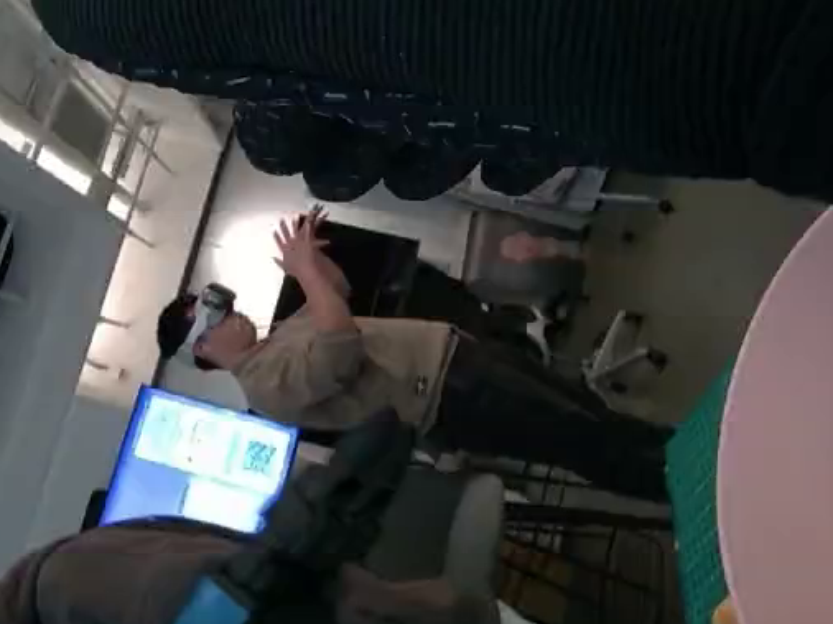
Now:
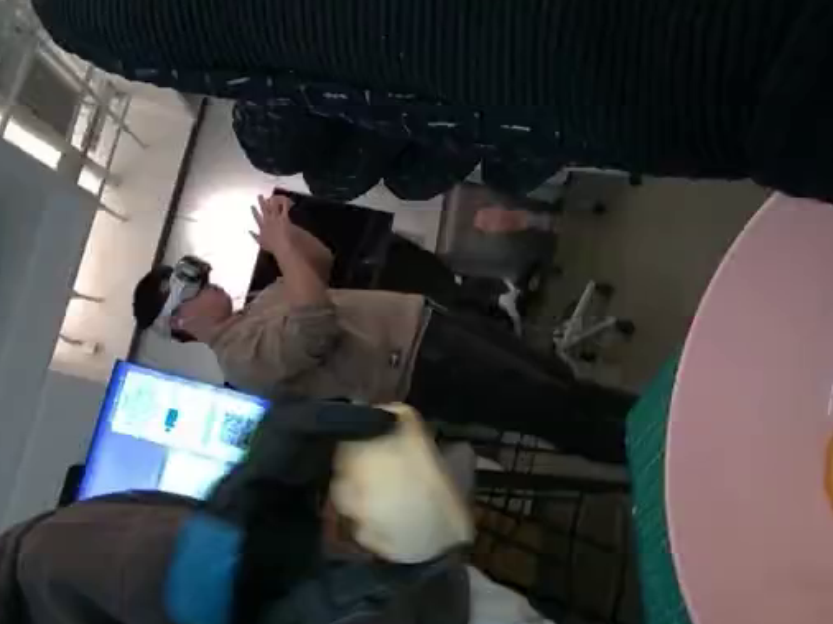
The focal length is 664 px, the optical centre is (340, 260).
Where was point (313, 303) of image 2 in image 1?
[339, 329]
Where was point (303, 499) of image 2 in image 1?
moved
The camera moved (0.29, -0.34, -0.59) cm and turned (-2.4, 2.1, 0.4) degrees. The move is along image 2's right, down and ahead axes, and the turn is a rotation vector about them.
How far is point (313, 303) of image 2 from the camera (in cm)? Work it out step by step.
In image 1: (339, 329)
Lens distortion: small
Without the rotation = (339, 329) rotated by (2.4, -2.1, -0.4) degrees = (315, 301)
Disparity in x = 315 - 313 = 2 px, too small to triangulate
Estimated depth: about 128.3 cm
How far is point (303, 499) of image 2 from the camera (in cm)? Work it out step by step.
In image 1: it moved, so can't triangulate
Estimated depth: about 27.8 cm
